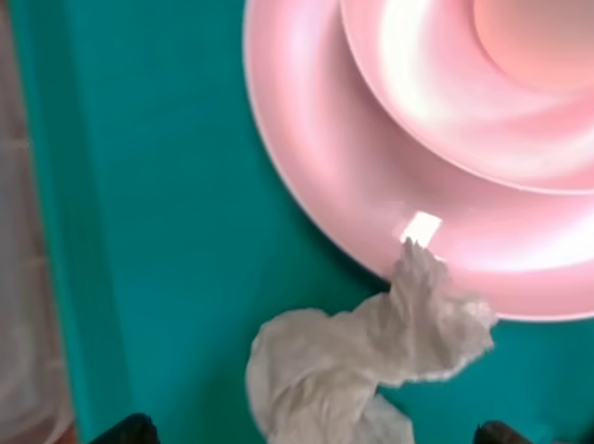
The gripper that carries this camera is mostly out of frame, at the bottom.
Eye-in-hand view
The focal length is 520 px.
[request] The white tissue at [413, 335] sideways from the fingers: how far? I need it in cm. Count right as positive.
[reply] 2.8
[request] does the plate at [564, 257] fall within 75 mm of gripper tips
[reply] No.
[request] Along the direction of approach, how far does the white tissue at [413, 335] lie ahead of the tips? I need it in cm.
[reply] 5.1
